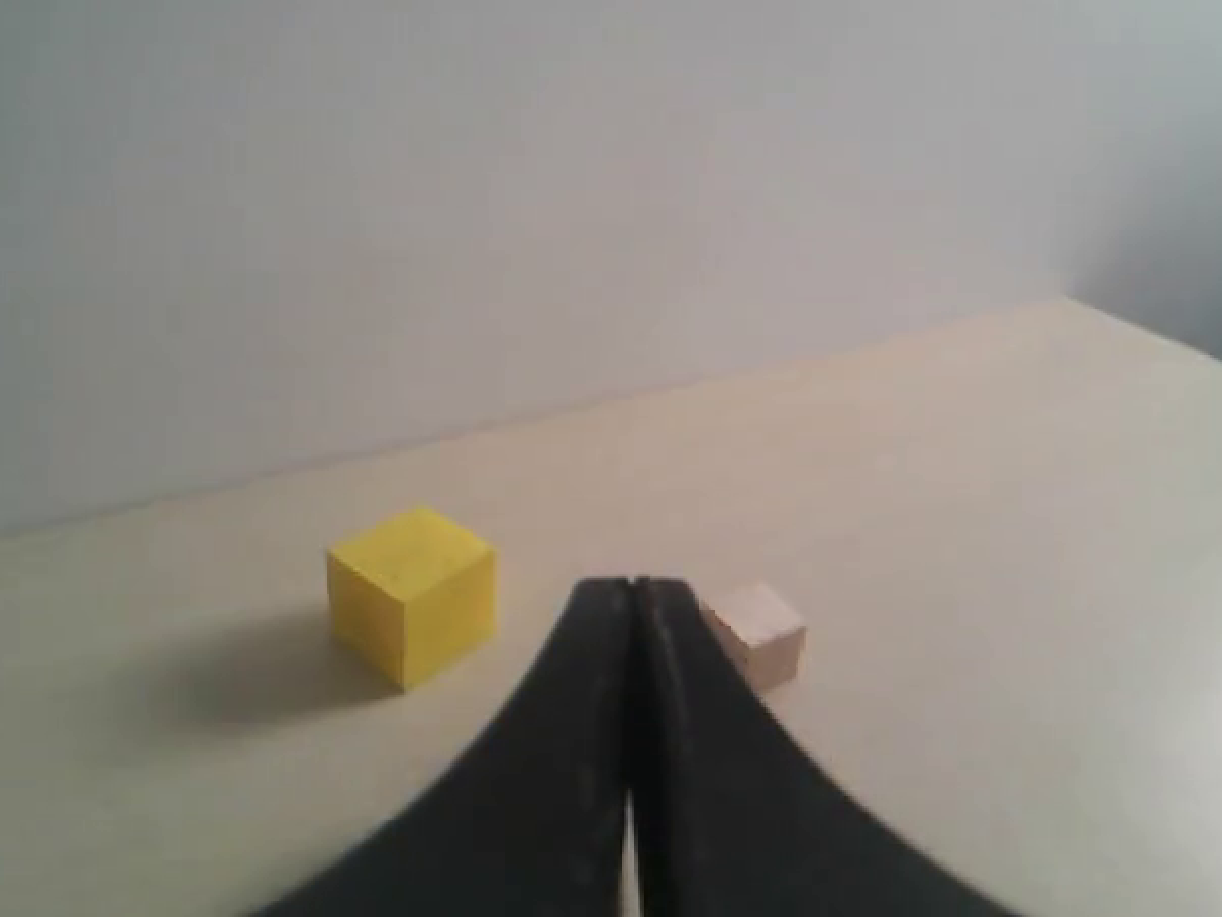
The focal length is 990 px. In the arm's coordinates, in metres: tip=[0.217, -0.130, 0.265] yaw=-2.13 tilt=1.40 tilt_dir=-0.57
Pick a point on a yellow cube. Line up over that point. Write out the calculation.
Yellow cube: pixel (413, 582)
Where the gripper would land: below the picture
Gap right in the picture ≈ -0.091 m
Gap up in the picture ≈ 0.281 m
Picture right, in the arm's axes = (cos(yaw), sin(yaw)) = (cos(-2.13), sin(-2.13)) = (-0.531, -0.848)
Picture up, in the arm's axes = (-sin(yaw), cos(yaw)) = (0.848, -0.531)
Move = gap right * picture right + gap up * picture up = -0.091 * (-0.531, -0.848) + 0.281 * (0.848, -0.531) = (0.287, -0.072) m
New position = tip + move = (0.217, -0.130) + (0.287, -0.072) = (0.504, -0.202) m
Length of the move = sqrt(0.287^2 + (-0.072)^2) = 0.296 m
Lined up before the move (within 0.02 m)? 0.296 >= 0.02, so no
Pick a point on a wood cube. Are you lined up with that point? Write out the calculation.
Wood cube: pixel (758, 629)
Where the gripper would land: below the picture
Gap right in the picture ≈ 0.080 m
Gap up in the picture ≈ 0.285 m
Picture right, in the arm's axes = (cos(yaw), sin(yaw)) = (cos(-2.13), sin(-2.13)) = (-0.531, -0.848)
Picture up, in the arm's axes = (-sin(yaw), cos(yaw)) = (0.848, -0.531)
Move = gap right * picture right + gap up * picture up = 0.080 * (-0.531, -0.848) + 0.285 * (0.848, -0.531) = (0.199, -0.219) m
New position = tip + move = (0.217, -0.130) + (0.199, -0.219) = (0.416, -0.349) m
Length of the move = sqrt(0.199^2 + (-0.219)^2) = 0.296 m
Lined up (within 0.02 m)? 0.296 >= 0.02, so no
